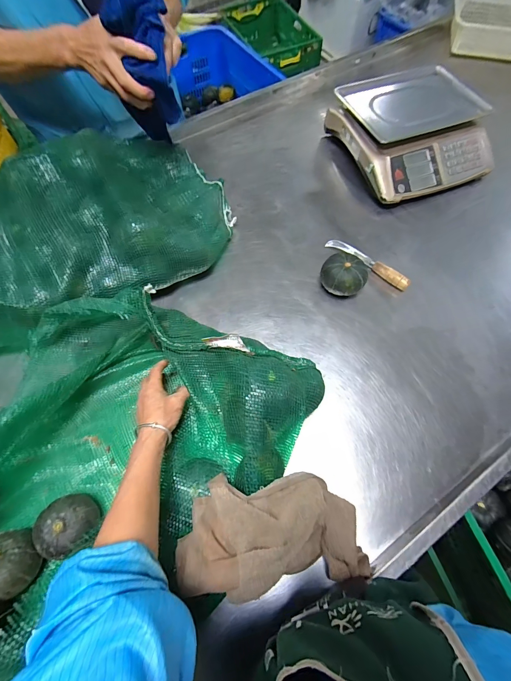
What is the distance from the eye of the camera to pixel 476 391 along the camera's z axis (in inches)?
22.26

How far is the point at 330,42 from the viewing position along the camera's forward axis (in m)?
1.759

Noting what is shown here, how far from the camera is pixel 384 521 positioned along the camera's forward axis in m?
0.476

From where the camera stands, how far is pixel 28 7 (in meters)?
0.518

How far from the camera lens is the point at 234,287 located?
26.49 inches

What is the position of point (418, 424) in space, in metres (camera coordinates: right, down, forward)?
(0.294, 0.151, 0.545)

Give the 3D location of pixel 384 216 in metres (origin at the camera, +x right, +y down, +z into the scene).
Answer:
(0.320, -0.307, 0.744)

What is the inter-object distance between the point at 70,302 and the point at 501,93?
1593 millimetres

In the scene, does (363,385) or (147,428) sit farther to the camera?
(363,385)

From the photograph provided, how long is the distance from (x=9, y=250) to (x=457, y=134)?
1.011 metres

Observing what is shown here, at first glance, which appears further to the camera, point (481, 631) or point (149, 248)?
point (149, 248)

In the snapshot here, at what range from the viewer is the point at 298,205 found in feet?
2.521

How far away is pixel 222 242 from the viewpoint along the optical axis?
0.667 metres

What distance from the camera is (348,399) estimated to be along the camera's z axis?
569 mm

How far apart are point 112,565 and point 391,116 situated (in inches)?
41.08

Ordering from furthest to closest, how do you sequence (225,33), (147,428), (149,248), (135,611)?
(225,33) > (149,248) > (147,428) > (135,611)

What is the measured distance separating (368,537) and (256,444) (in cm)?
24.4

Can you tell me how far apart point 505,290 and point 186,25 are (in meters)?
1.654

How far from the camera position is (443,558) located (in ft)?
2.790

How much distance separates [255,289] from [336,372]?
0.251m

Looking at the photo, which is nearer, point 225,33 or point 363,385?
point 363,385

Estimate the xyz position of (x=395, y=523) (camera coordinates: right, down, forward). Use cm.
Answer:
(21.9, 28.6, 47.2)

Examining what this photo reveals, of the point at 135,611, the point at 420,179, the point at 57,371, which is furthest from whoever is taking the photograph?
the point at 420,179
